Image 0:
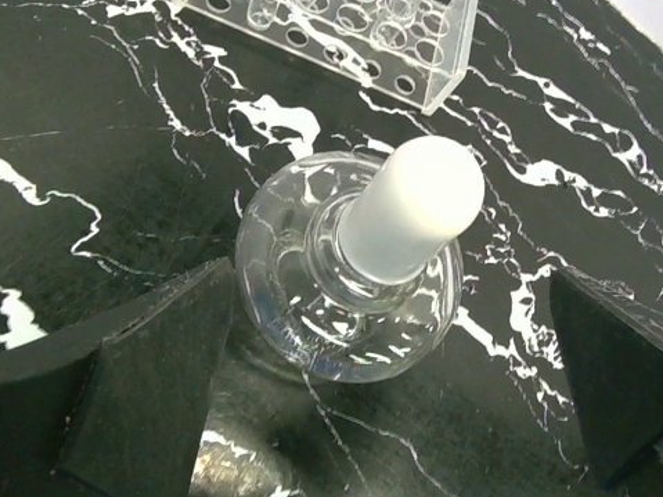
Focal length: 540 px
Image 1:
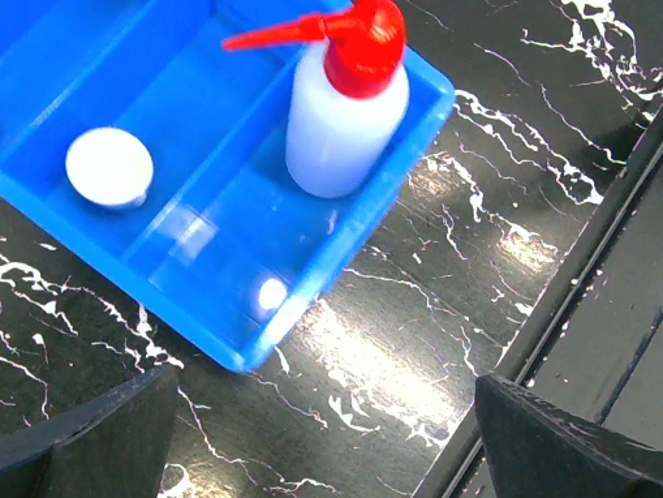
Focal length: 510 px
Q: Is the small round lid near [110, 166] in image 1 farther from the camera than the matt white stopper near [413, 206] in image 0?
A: Yes.
